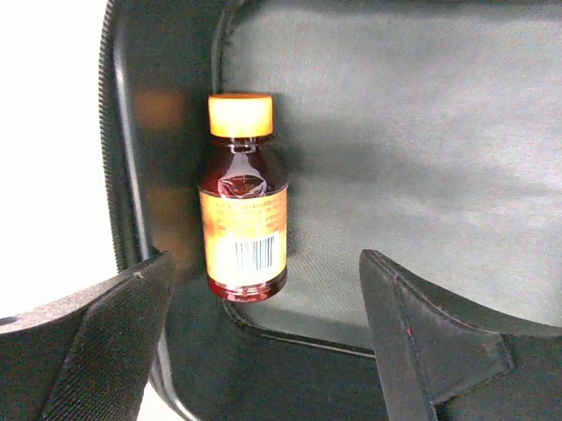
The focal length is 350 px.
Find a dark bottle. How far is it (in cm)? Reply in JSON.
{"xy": [242, 188], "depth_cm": 15.5}
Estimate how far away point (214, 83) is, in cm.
17.3
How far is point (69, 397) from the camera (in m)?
0.07
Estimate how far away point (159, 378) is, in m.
0.17
